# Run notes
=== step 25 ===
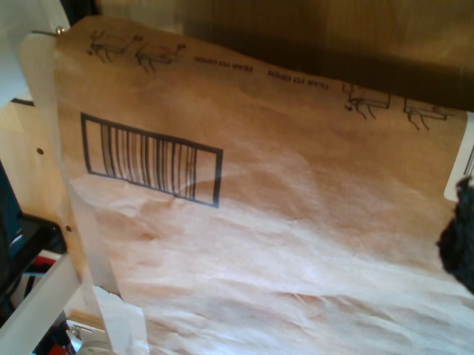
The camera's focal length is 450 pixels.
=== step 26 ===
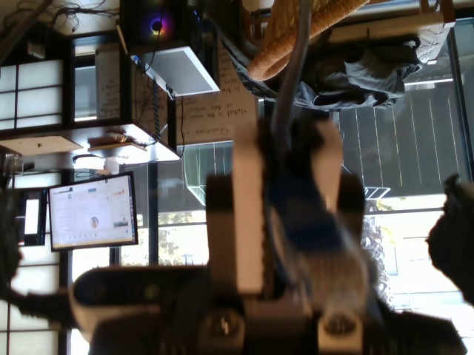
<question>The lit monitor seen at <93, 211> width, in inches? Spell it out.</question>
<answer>Fifteen inches.</answer>
